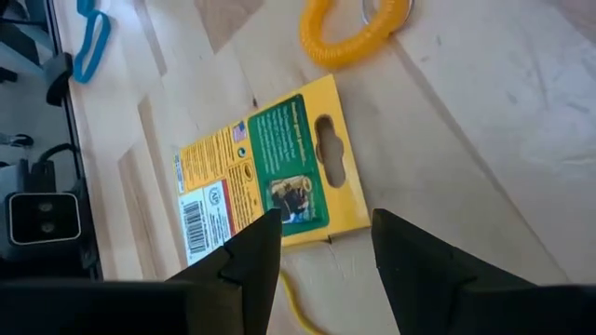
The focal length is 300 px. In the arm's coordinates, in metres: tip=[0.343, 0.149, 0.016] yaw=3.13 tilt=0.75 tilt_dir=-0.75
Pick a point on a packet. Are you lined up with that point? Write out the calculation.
Packet: at (271, 187)
Going straight down, the gripper lands at: (345, 218)
Error right in the image ~ -0.037 m
Error up in the image ~ 0.014 m
Image right, in the arm's axes = (cos(yaw), sin(yaw)) = (cos(3.13), sin(3.13)) = (-1.000, 0.012)
Image up, in the arm's axes = (-sin(yaw), cos(yaw)) = (-0.012, -1.000)
Move = error right * image right + error up * image up = -0.037 * (-1.000, 0.012) + 0.014 * (-0.012, -1.000) = (0.037, -0.014) m
Target = tip + move = (0.343, 0.149) + (0.037, -0.014) = (0.380, 0.135) m
Distance to move = sqrt(0.037**2 + (-0.014)**2) = 0.040 m
Lined up (within 0.02 m)? 0.040 >= 0.02, so no
